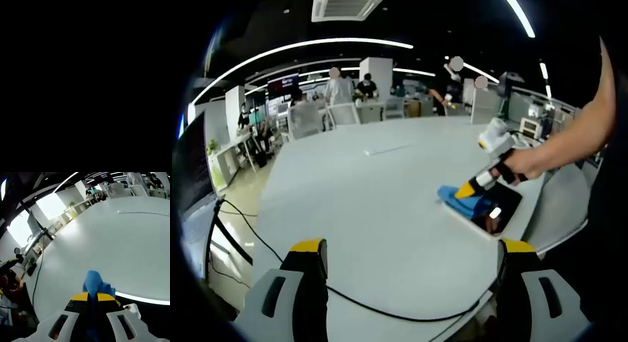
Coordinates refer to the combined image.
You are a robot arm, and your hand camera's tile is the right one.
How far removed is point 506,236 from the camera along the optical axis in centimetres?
26.7

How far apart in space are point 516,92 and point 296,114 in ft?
24.04

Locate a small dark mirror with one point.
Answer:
(500,211)

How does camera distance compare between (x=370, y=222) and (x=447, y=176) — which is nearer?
(x=370, y=222)

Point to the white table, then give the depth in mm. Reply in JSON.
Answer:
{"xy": [365, 199], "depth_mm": 372}

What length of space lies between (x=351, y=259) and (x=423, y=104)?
492.8 centimetres

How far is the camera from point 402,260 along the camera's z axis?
0.24 metres

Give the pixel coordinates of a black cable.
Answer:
(352, 300)

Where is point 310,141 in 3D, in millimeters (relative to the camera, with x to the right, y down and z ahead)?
(-620, -208, 804)

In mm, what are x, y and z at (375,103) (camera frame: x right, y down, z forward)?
(-669, -1445, 2821)

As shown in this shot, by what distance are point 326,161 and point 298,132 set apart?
1584 mm

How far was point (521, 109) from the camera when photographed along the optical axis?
183.69 inches

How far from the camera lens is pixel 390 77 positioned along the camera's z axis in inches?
196.19

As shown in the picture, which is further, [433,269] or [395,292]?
[433,269]

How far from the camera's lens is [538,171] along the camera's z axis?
0.23m

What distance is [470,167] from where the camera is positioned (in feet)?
1.77

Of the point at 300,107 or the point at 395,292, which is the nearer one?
the point at 395,292

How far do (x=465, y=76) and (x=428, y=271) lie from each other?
6.64m

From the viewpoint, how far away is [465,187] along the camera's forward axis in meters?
0.33

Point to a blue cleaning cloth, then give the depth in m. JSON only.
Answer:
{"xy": [461, 203], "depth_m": 0.330}

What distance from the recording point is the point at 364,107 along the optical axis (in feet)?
8.96
